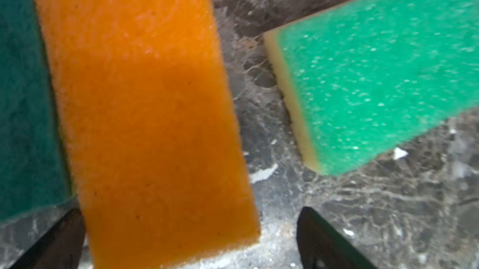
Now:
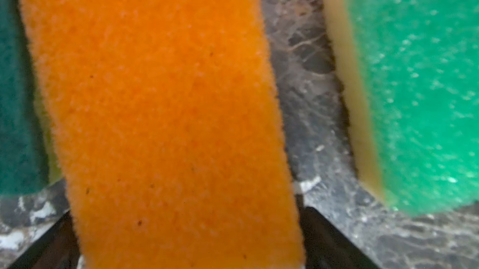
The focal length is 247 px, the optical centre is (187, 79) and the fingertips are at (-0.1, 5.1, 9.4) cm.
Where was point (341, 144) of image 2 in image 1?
[288, 136]
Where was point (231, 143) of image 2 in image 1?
[205, 147]
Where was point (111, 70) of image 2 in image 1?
[116, 97]
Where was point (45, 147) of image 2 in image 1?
[67, 162]
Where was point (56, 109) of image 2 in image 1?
[71, 128]
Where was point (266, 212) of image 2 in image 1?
[232, 197]
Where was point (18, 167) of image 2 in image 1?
[48, 182]
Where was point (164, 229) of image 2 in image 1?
[157, 219]
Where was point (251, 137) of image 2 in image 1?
[219, 141]
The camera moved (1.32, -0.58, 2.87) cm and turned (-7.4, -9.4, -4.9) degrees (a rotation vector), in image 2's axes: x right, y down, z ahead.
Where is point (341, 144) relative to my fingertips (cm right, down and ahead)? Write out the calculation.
In image 1: (288, 136)
Lens distortion: small
Corrected for the turn = (288, 136) rotated by (7.4, 9.4, 4.9) degrees = (332, 117)
Parallax in y = 117 - 144 = -27 px
Pixels from centre = 117 - 79 = 38 px
Depth = (focal length · move down - pixels from centre · move ahead) / parallax = (247 · (-0.58) - 38 · 2.87) / (-27) = (-143.26 - 109.06) / (-27) = -252.32 / (-27) = 9.3 cm
Right of the camera ≈ 5.8 cm
Down from the camera ≈ 2.3 cm
From the fingertips = (right, down, depth) - fingertips = (5.8, 2.3, 9.3) - (-0.1, 5.1, 9.4) = (5.9, -2.8, -0.1) cm
Between the fingers? no
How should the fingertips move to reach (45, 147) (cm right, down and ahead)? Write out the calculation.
In image 1: (67, 162)
Lens distortion: small
Corrected for the turn = (67, 162) rotated by (7.4, 9.4, 4.9) degrees = (112, 116)
Parallax in x = 112 - 45 = 67 px
Pixels from centre = 112 - 187 = -75 px
Depth = (focal length · move right - pixels from centre · move ahead) / parallax = (247 · 1.32 - (-75) · 2.87) / 67 = (326.04 - (-215.25)) / 67 = 541.29 / 67 = 8.1 cm
Right of the camera = (x - centre x) · depth / focal length = (45 - 187) · 8.1 / 247 = -4.7 cm
Down from the camera = (y - centre y) · depth / focal length = (147 - 79) · 8.1 / 247 = 2.2 cm
From the fingertips = (right, down, depth) - fingertips = (-4.7, 2.2, 8.1) - (-0.1, 5.1, 9.4) = (-4.6, -2.9, -1.3) cm
Between the fingers? no
